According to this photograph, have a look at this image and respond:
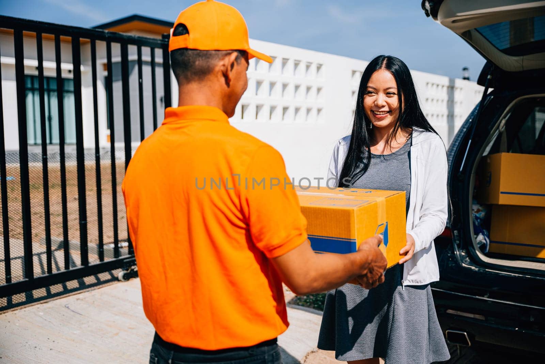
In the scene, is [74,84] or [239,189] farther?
[74,84]

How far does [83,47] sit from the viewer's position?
16.3 m

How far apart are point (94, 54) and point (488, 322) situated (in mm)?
3607

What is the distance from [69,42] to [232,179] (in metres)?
15.1

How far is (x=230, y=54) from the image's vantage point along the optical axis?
4.17ft

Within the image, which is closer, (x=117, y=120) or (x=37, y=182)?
(x=37, y=182)

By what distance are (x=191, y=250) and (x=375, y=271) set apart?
2.22 ft

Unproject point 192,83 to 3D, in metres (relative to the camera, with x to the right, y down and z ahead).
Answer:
(-0.22, -0.27, 1.29)

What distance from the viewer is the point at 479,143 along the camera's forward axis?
2.91 metres

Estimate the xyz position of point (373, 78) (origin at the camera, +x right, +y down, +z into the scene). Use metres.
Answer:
(0.49, -0.50, 2.28)

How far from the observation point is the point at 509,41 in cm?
254

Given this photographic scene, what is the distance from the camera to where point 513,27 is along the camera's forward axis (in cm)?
238

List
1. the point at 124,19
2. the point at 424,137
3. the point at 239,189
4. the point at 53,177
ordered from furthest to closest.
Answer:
1. the point at 124,19
2. the point at 53,177
3. the point at 424,137
4. the point at 239,189

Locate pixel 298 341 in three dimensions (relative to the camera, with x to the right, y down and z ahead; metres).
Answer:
(0.18, 1.11, 3.29)

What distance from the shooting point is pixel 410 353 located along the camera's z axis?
81.4 inches

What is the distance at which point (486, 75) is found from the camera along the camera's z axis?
2.94 m

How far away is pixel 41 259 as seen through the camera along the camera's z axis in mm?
4957

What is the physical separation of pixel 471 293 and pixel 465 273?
0.12m

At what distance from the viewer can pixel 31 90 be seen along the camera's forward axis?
52.3 ft

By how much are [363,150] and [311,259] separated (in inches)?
47.3

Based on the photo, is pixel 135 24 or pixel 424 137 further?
pixel 135 24

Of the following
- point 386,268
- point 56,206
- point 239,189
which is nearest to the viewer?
point 239,189

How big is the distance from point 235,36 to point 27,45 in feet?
47.1
